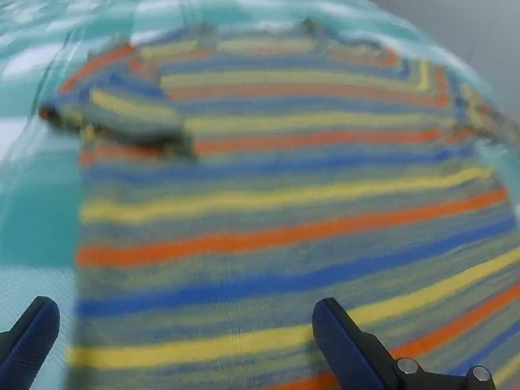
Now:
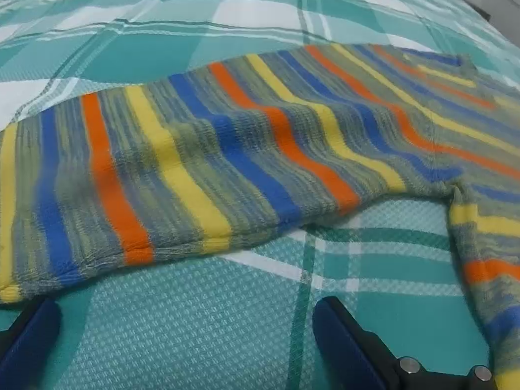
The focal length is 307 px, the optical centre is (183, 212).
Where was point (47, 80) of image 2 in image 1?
out of view
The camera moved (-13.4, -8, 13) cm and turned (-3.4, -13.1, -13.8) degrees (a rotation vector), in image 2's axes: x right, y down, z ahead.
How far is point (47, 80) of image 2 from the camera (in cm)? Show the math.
Same point in image 1: out of view, so can't triangulate
Estimated depth ≈ 18.9 cm
